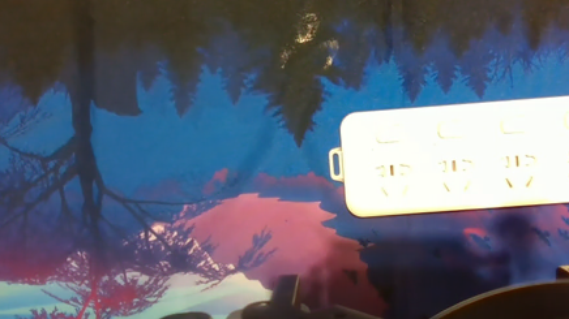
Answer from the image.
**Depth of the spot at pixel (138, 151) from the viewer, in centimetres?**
43.5 cm from the camera.

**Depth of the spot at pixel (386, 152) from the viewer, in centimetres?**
The spot at pixel (386, 152) sits about 39.8 cm away.

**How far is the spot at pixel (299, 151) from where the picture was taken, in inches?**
It's 16.8 in away.

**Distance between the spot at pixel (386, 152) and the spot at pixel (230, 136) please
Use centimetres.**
Estimated: 11.4 cm.

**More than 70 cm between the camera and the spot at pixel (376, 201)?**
no

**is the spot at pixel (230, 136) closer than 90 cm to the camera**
yes

